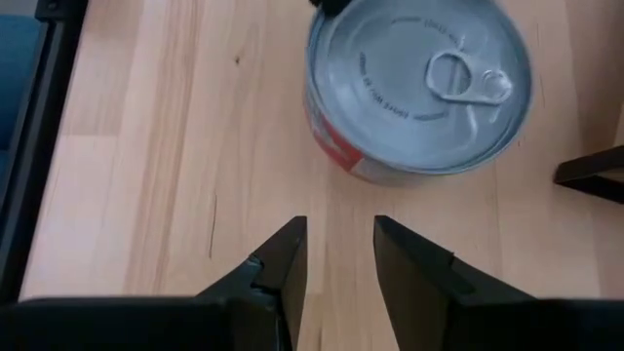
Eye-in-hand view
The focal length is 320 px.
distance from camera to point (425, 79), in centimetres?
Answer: 13.1 centimetres
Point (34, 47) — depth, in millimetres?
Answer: 256 millimetres
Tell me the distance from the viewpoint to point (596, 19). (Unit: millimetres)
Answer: 201 millimetres
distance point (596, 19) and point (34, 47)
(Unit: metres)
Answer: 0.410 metres
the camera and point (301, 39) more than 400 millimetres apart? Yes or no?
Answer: no
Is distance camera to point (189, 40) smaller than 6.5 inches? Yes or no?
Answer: no
